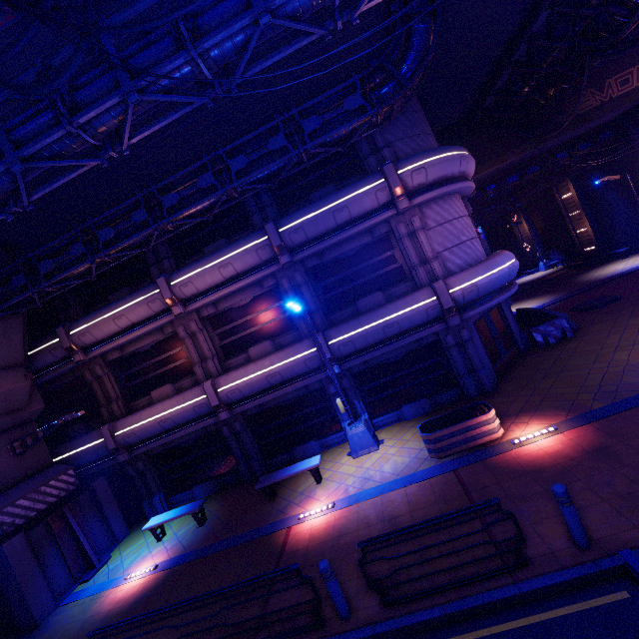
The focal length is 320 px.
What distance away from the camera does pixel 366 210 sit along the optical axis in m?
12.0

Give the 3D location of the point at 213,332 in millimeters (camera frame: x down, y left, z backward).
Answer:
(591, 4665, -14016)

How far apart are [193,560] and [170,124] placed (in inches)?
534

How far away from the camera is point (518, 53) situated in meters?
13.9

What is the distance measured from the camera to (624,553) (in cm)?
496

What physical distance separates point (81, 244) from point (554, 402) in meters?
15.9

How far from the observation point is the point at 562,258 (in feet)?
109

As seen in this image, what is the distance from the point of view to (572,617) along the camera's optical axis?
466 cm

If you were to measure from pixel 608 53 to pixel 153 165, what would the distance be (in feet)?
58.1

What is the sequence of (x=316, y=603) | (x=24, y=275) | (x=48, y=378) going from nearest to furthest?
(x=316, y=603), (x=24, y=275), (x=48, y=378)

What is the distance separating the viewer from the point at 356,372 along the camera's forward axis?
13391 millimetres

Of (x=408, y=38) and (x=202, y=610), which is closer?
(x=202, y=610)

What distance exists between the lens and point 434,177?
38.8ft

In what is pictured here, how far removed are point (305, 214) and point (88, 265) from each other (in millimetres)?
7801

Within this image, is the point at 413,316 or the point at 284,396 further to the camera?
the point at 284,396

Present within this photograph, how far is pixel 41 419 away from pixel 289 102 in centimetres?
1813

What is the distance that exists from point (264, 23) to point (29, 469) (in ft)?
53.1

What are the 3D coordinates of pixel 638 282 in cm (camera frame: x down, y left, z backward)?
(-205, -1743, -1745)

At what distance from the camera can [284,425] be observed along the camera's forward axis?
14.0 metres

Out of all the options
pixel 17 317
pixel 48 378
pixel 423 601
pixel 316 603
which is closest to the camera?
pixel 423 601

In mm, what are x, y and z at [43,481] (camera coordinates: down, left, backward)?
(6205, 10558, -12219)

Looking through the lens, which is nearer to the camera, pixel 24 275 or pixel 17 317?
pixel 24 275

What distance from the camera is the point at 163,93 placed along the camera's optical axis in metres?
5.73
